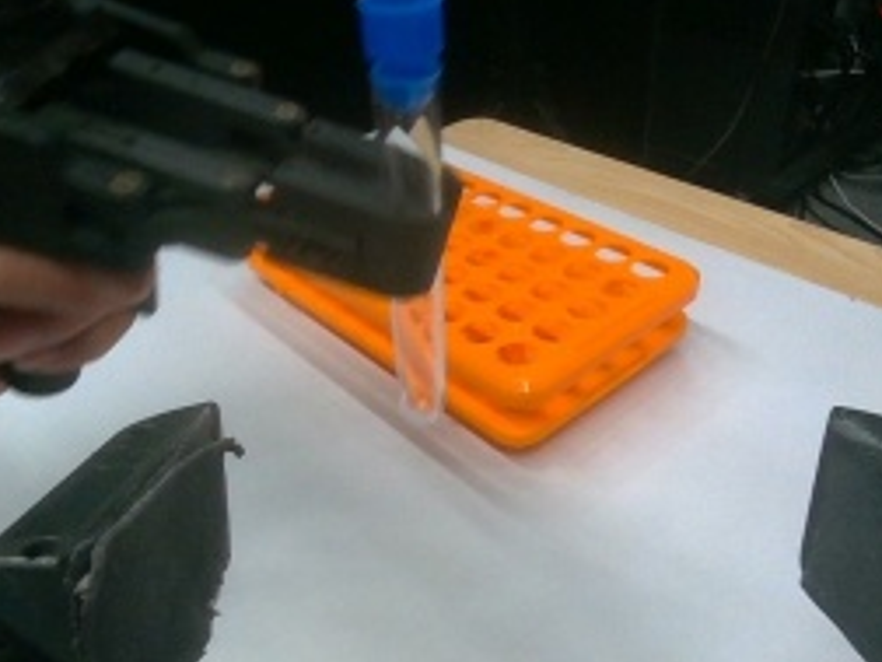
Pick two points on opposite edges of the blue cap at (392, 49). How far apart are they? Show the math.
Real size ≈ 1.5 cm
Edge pixels: (365, 49), (442, 49)
Apparent size = 442 - 365 = 77 px
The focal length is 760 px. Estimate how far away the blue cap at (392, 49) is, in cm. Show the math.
Distance = focal length * real size / apparent size = 760 * 1.5 / 77 = 14.8 cm
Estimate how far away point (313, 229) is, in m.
0.168
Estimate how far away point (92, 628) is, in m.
0.066
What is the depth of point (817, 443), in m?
0.332
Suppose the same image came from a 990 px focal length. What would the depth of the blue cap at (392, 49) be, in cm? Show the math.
Distance = focal length * real size / apparent size = 990 * 1.5 / 77 = 19.3 cm
